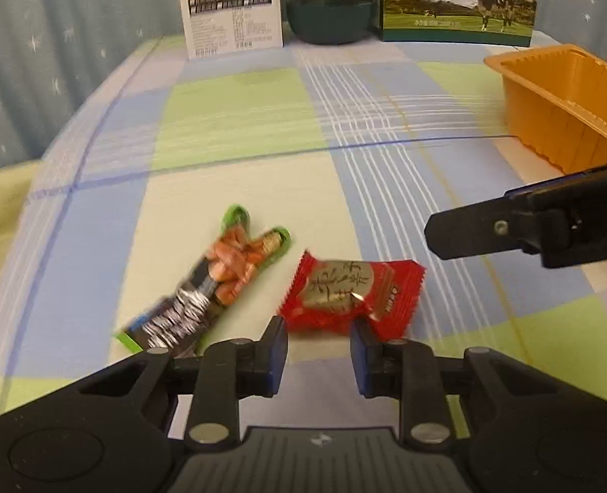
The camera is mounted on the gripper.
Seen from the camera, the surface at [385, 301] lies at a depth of 0.16 m.
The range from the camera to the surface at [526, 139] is 0.28 m.
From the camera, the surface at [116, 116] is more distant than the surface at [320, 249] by 0.14 m.
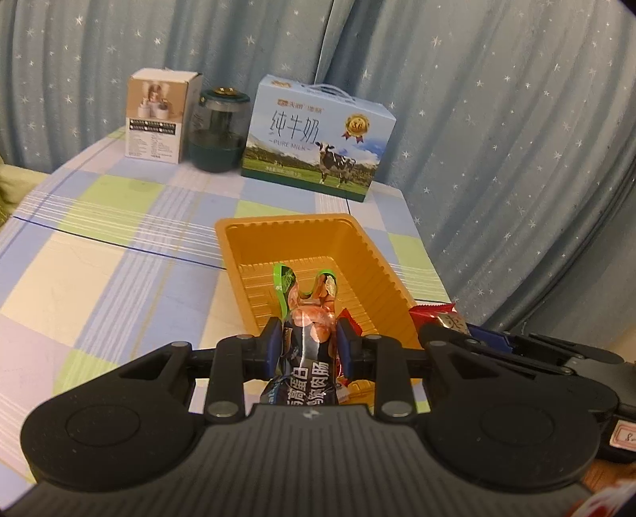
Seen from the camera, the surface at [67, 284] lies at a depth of 0.30 m.
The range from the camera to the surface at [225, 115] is 0.51 m.
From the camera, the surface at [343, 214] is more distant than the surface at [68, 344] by 0.21 m.
